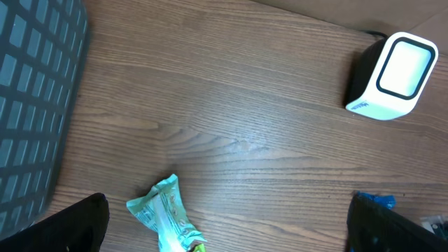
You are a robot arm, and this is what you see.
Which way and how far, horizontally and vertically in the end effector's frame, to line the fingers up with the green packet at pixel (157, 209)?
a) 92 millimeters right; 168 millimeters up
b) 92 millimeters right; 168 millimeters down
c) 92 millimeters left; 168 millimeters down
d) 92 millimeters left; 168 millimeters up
c
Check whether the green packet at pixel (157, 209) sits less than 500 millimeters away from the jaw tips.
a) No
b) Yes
b
